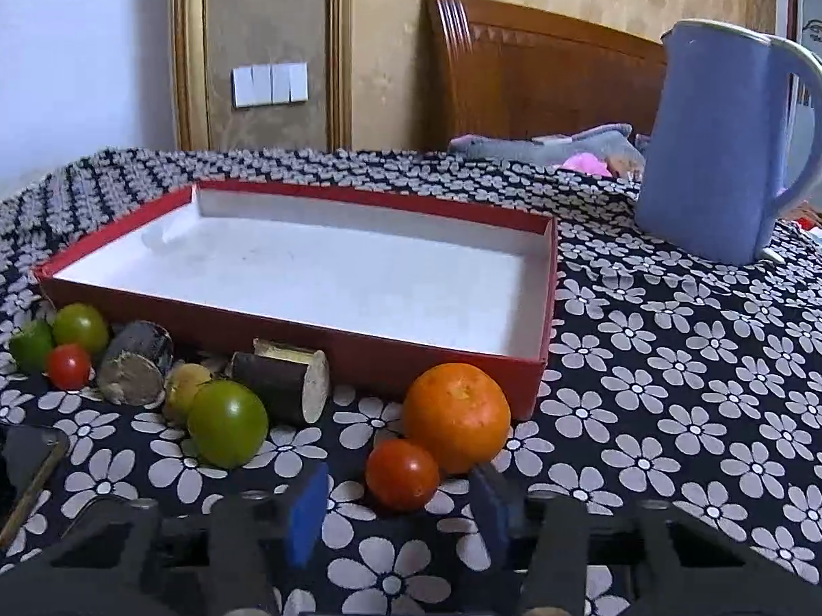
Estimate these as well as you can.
[request] Stretching a string straight from the camera to each, which of the red cherry tomato located at 401,471 or the blue kettle needs less string?
[reply] the red cherry tomato
[request] To switch this shot from landscape to portrait, suppose you rotate it a quarter turn to the left, counterclockwise. Would the blue kettle then sit above or below the red cherry tomato located at 401,471?
[reply] above
[request] If paint floods the photo upward from the bottom, does the blue kettle stay clear of it longer than the orange fruit located at 454,406?
[reply] yes
[request] If a function returns true when its first argument is farther from the camera, does `check(the orange fruit located at 454,406, the blue kettle)` return true?
[reply] no
[request] Measured horizontally, which is nearer the left border of the photo: the blue kettle or the red cherry tomato located at 401,471?
[reply] the red cherry tomato
